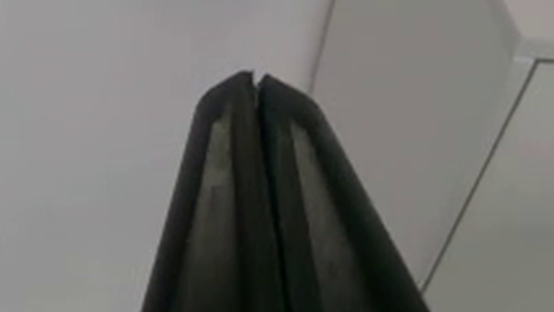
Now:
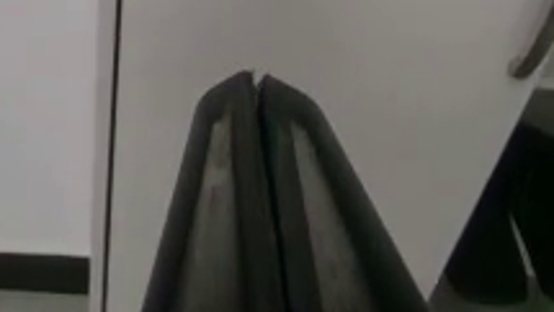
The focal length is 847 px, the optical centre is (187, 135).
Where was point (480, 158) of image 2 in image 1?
out of view
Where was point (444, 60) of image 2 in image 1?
out of view
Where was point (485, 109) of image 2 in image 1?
out of view
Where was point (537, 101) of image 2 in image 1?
out of view
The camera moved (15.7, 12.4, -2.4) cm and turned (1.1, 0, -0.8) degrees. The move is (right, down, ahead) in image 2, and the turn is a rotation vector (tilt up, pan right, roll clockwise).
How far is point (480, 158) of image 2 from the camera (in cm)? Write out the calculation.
Match in image 1: out of view, so can't triangulate
Depth: about 50.7 cm
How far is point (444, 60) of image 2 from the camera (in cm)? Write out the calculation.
Match in image 1: out of view, so can't triangulate
Depth: about 45.2 cm
